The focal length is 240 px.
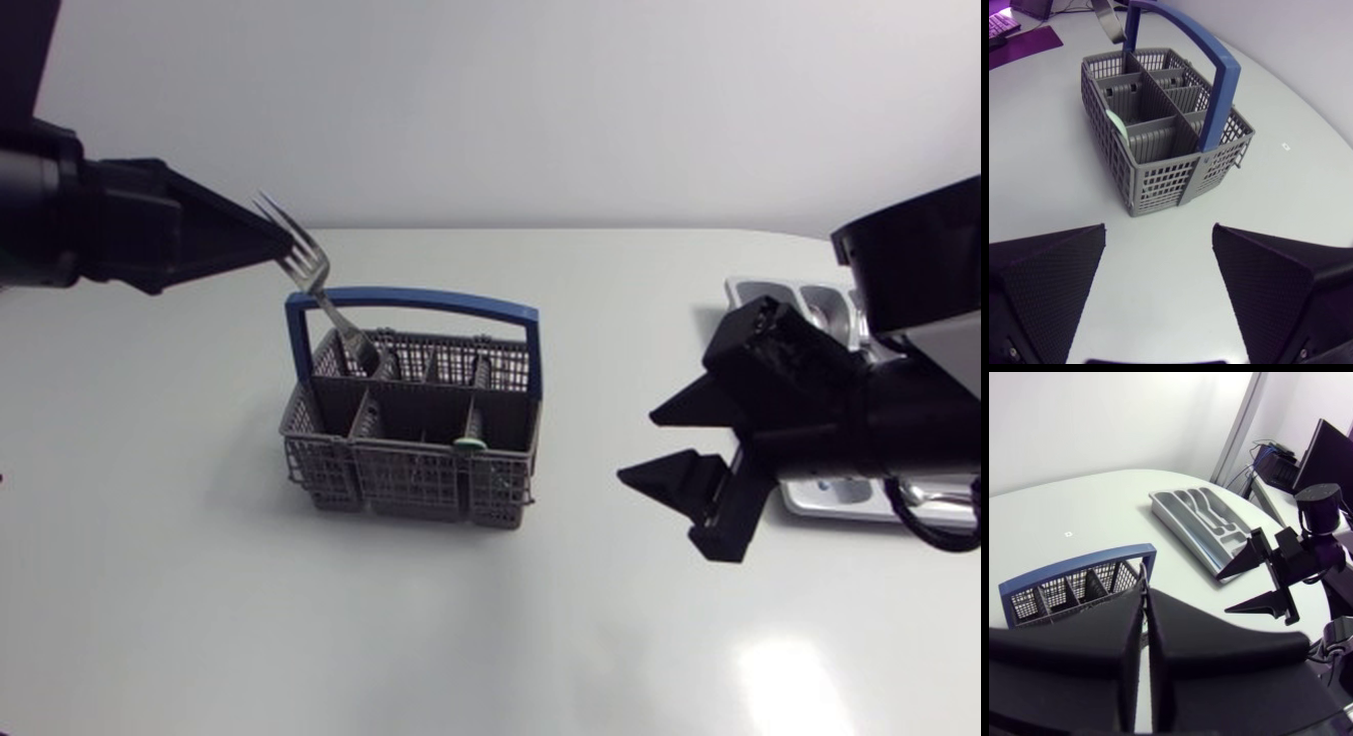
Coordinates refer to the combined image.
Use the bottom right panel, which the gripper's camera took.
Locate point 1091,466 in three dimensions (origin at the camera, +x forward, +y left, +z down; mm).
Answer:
(802, 292, -326)

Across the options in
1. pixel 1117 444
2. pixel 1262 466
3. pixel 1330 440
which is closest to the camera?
pixel 1117 444

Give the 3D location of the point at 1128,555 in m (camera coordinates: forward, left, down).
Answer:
(0.289, 0.053, 0.002)

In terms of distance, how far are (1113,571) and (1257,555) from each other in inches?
9.75

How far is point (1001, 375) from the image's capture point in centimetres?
34.3

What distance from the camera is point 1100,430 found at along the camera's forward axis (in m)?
0.71

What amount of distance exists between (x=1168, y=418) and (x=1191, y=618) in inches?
40.14

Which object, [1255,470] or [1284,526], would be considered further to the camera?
[1255,470]

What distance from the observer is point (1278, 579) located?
30.9cm

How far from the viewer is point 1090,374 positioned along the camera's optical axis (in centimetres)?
52.7

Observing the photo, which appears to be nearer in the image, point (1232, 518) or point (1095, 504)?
point (1095, 504)

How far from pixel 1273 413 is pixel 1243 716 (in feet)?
7.03

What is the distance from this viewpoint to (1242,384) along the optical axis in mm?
1040

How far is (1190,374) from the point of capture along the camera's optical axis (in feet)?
2.57

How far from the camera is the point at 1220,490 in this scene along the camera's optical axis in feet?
3.42

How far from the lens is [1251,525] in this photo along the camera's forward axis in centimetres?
89.9

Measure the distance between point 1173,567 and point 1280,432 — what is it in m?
2.04
